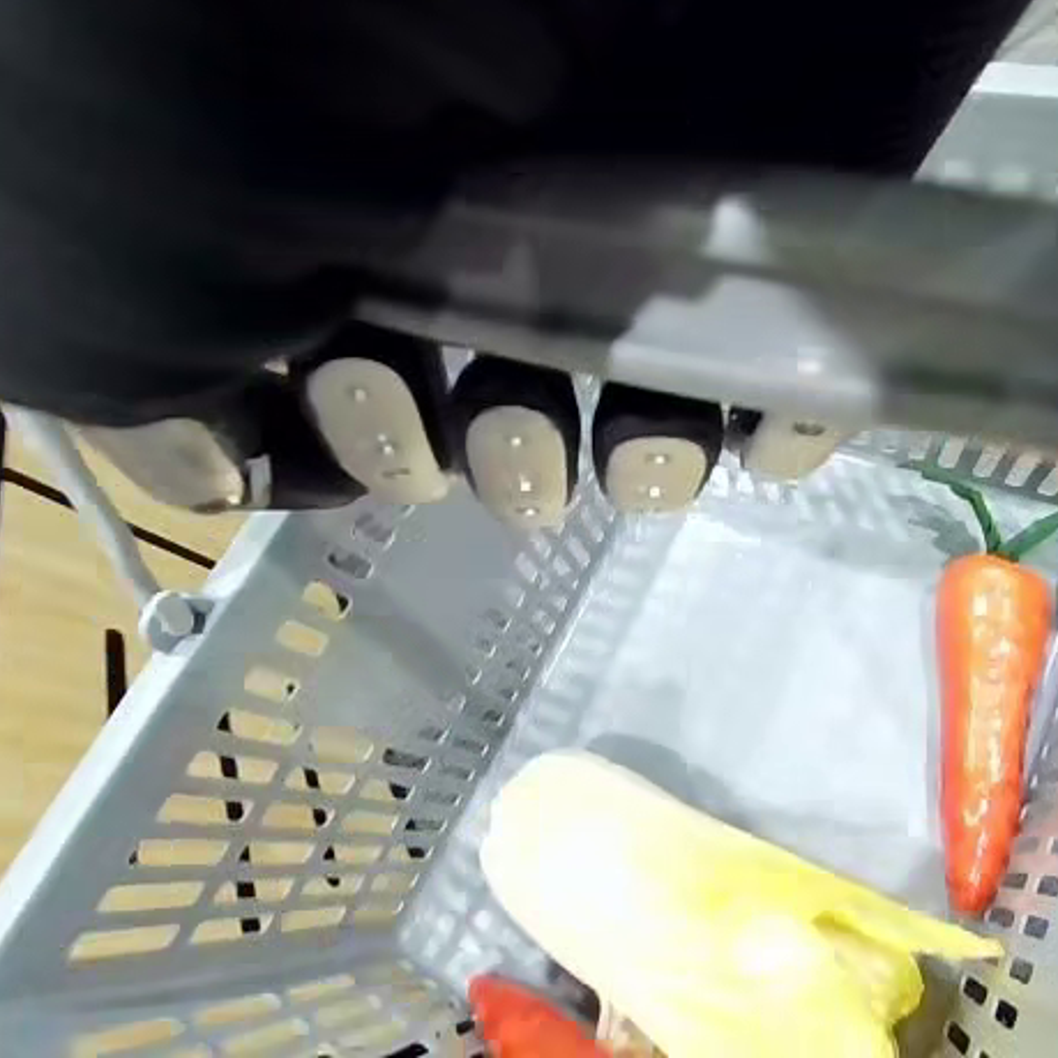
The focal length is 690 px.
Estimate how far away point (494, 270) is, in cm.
6.2
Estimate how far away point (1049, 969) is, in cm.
16.3
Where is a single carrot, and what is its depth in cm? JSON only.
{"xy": [990, 690], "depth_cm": 25.3}
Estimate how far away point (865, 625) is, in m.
0.31
